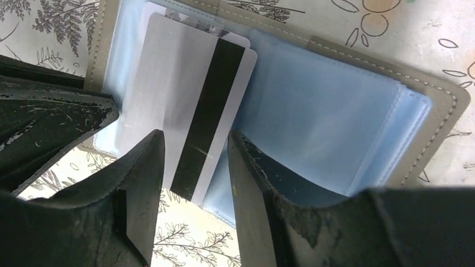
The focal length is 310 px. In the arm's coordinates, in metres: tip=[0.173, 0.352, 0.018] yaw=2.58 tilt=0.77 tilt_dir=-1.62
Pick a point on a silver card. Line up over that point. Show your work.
Silver card: pixel (178, 81)
Going straight down, the gripper lands at: (197, 136)
Offset right in the picture ≈ -0.008 m
Offset up in the picture ≈ 0.027 m
Picture right, in the arm's axes = (cos(yaw), sin(yaw)) = (cos(2.58), sin(2.58)) = (-0.846, 0.533)
Picture up, in the arm's axes = (-sin(yaw), cos(yaw)) = (-0.533, -0.846)
Move = offset right * picture right + offset up * picture up = -0.008 * (-0.846, 0.533) + 0.027 * (-0.533, -0.846) = (-0.008, -0.027) m
Goal = tip + move = (0.173, 0.352) + (-0.008, -0.027) = (0.165, 0.325) m
Length of the move = sqrt((-0.008)^2 + (-0.027)^2) = 0.028 m
Lined up before the move (within 0.02 m)? 0.028 >= 0.02, so no
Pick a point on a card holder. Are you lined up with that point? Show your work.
Card holder: pixel (349, 88)
Going straight down, the gripper lands at: (197, 136)
Offset right in the picture ≈ 0.065 m
Offset up in the picture ≈ 0.028 m
Picture right, in the arm's axes = (cos(yaw), sin(yaw)) = (cos(2.58), sin(2.58)) = (-0.846, 0.533)
Picture up, in the arm's axes = (-sin(yaw), cos(yaw)) = (-0.533, -0.846)
Move = offset right * picture right + offset up * picture up = 0.065 * (-0.846, 0.533) + 0.028 * (-0.533, -0.846) = (-0.070, 0.011) m
Goal = tip + move = (0.173, 0.352) + (-0.070, 0.011) = (0.103, 0.363) m
Length of the move = sqrt((-0.070)^2 + 0.011^2) = 0.071 m
Lined up (within 0.02 m)? 0.071 >= 0.02, so no
